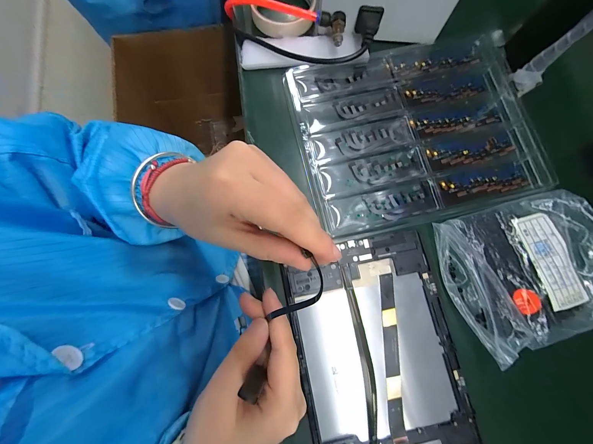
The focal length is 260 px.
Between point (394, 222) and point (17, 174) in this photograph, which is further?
point (394, 222)

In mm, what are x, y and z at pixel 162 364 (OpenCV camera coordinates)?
(-124, 133, 244)

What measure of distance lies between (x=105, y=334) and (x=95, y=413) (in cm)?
5.3

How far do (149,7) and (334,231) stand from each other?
622 millimetres

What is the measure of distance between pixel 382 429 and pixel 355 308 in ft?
0.35

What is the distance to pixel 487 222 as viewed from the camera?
29.0cm

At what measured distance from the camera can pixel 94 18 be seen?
541mm

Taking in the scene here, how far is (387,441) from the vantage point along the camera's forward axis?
0.24 metres

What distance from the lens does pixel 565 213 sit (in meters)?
0.28

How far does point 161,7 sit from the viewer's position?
546mm

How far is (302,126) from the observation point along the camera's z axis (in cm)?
30.8

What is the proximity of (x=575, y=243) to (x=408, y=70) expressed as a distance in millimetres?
274

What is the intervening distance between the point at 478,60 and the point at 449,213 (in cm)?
21.4

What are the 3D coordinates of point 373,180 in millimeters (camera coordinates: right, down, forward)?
(89, -47, 301)

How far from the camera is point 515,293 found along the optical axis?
27.7 centimetres

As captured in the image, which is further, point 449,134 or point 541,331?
point 449,134

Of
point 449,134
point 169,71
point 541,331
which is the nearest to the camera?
point 541,331

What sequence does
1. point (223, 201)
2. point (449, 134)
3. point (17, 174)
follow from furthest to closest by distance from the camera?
point (449, 134) > point (17, 174) > point (223, 201)

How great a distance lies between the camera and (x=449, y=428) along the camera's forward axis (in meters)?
0.24

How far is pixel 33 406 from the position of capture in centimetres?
16.0

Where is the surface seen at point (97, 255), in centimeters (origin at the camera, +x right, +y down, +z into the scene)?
(-16.1, 2.7, 21.1)

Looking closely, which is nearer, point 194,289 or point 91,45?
point 194,289

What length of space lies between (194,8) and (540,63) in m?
0.63
